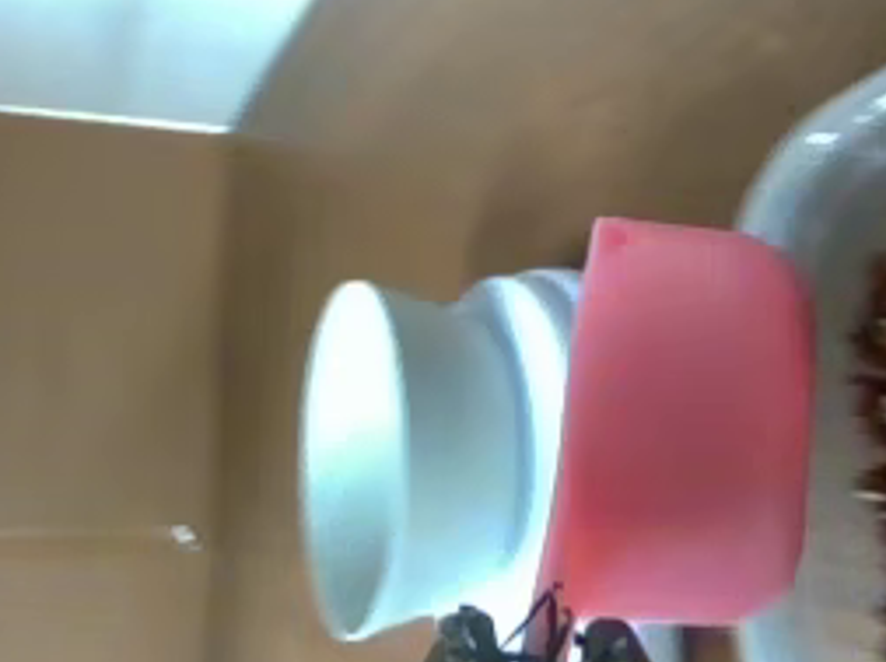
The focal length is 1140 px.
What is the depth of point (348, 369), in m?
0.43
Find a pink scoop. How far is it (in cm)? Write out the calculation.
Position in the image: (677, 527)
Edge pixels: (567, 412), (806, 443)
Apparent size = √((806 - 567)² + (443 - 412)²) = 241 px
True size ≈ 2.4 cm
Distance = focal length · true size / apparent size = 1140 · 2.4 / 241 = 11.4 cm
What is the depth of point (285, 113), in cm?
94.9
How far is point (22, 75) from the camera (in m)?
1.05
